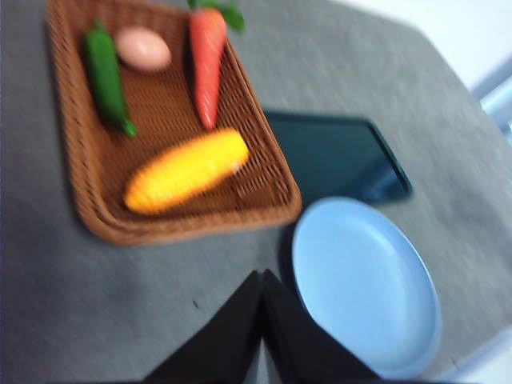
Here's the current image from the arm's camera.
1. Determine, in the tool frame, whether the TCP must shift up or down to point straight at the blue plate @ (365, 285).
down
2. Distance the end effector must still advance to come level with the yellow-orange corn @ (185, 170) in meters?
0.199 metres
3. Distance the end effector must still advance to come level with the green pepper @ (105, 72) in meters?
0.264 metres
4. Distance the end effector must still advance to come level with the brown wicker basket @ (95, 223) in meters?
0.116 metres
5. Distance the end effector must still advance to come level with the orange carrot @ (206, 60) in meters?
0.331 metres
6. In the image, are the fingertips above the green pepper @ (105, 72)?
no
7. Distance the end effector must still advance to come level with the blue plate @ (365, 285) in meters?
0.255 metres
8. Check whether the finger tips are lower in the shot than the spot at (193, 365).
no
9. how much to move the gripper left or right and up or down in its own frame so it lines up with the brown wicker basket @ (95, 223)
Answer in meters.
left: 0.112 metres, down: 0.034 metres
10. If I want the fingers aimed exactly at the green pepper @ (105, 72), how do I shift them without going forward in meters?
left: 0.152 metres, up: 0.056 metres
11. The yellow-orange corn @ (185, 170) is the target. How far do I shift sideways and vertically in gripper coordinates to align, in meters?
left: 0.068 metres, down: 0.022 metres
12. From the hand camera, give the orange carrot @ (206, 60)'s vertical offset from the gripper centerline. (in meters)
up: 0.067 metres
